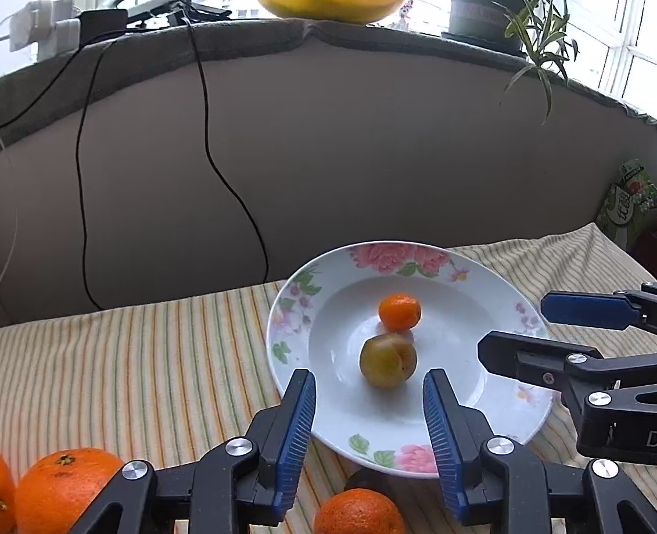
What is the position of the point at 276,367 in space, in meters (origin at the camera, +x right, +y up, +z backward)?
(-0.027, -0.051, -0.176)

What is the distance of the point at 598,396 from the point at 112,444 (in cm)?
22.7

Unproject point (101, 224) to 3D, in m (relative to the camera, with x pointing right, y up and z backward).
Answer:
(-0.268, 0.053, -0.356)

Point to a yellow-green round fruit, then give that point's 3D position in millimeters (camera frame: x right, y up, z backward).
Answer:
(387, 359), at (31, -49, -183)

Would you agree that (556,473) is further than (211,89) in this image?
No

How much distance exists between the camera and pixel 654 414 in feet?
0.190

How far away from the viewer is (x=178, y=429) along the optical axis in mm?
173

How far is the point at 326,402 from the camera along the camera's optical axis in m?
0.173

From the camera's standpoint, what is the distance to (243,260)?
460 millimetres

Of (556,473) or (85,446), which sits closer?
(556,473)

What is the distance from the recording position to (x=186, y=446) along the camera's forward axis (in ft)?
0.544

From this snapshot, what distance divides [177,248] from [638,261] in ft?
3.018

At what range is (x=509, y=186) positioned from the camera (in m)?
0.534

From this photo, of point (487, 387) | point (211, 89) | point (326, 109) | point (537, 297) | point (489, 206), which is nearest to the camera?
point (487, 387)

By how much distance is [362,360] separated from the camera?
0.626ft

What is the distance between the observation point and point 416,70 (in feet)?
1.212

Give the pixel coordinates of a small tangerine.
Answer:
(401, 311)

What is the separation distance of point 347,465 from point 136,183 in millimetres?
347

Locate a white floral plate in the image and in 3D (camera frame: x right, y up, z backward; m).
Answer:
(451, 273), at (0.091, -0.004, -0.254)

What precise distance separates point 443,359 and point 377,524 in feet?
0.422
